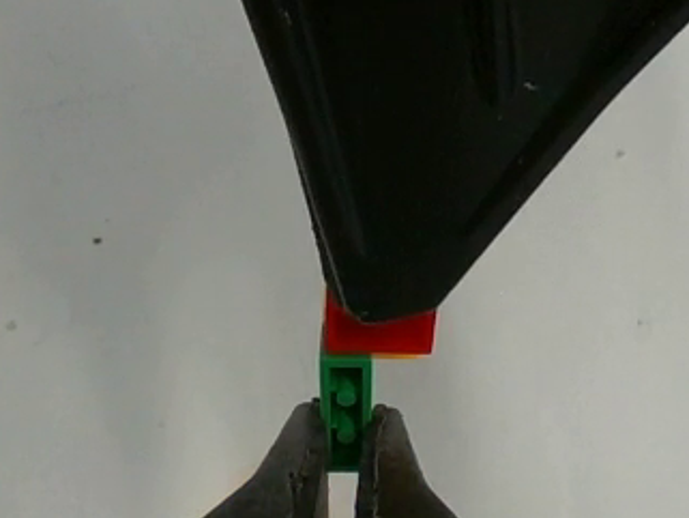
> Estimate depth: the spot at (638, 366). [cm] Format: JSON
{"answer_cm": 40}
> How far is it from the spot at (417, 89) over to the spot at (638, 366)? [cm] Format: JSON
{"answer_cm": 35}
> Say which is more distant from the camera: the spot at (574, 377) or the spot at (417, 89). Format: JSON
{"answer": "spot at (574, 377)"}
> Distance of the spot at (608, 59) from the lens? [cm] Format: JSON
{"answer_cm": 9}
